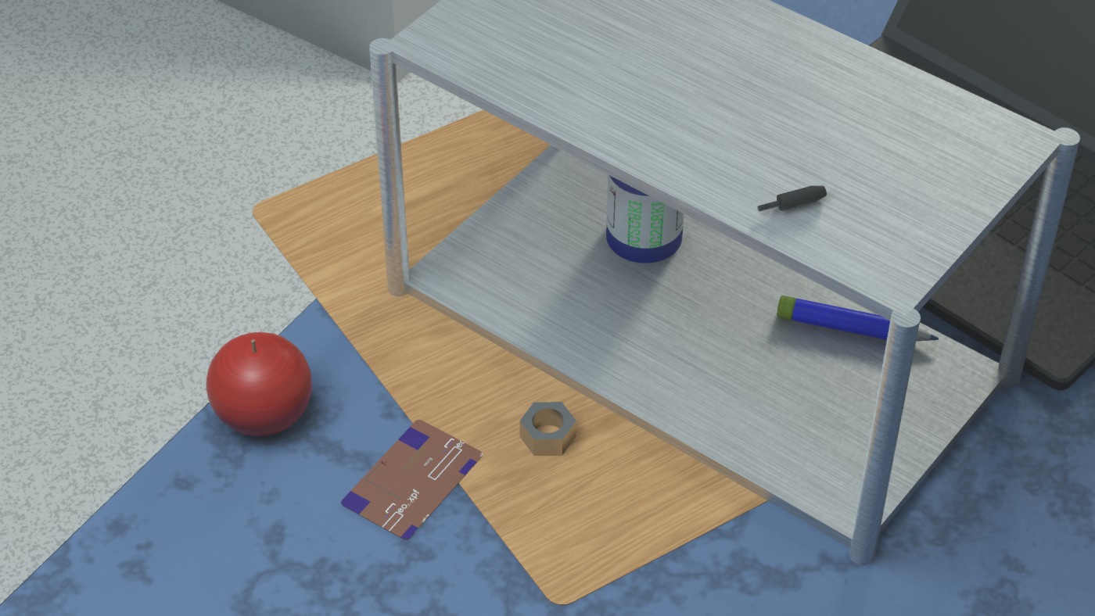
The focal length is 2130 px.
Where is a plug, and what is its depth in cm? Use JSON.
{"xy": [796, 198], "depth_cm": 123.4}
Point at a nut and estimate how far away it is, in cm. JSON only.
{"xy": [547, 417], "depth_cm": 140.9}
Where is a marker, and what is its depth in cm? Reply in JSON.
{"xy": [838, 318], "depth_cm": 145.1}
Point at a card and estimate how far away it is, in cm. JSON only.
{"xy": [411, 479], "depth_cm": 138.2}
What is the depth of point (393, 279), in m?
1.48
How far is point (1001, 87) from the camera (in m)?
1.62
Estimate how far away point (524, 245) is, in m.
1.52
